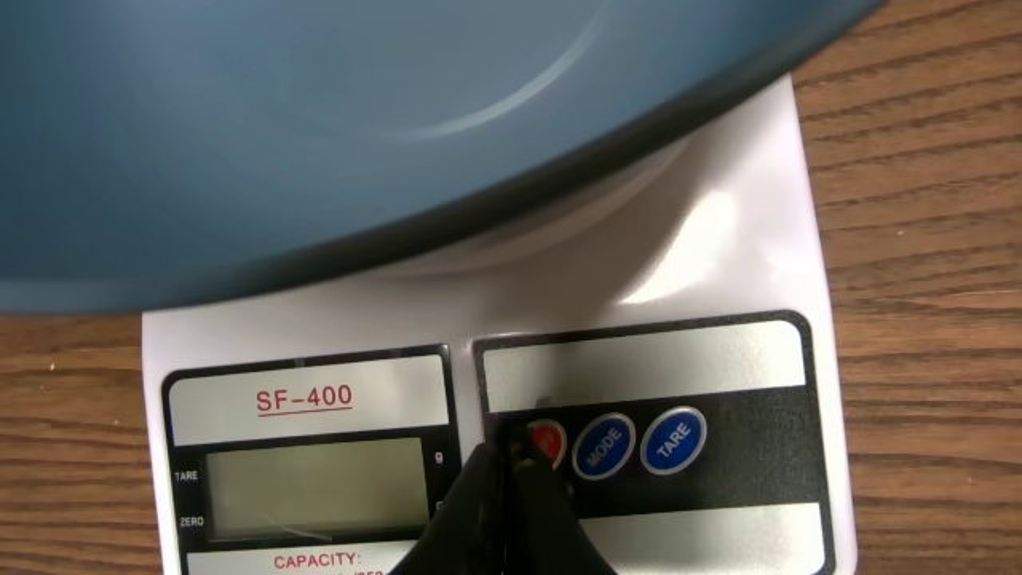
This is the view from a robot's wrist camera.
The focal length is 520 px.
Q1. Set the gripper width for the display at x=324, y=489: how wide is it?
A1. Somewhere near 2.0 cm.

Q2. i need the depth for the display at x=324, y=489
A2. Close to 11.4 cm.

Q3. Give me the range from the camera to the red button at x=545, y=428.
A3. Maybe 10.9 cm.

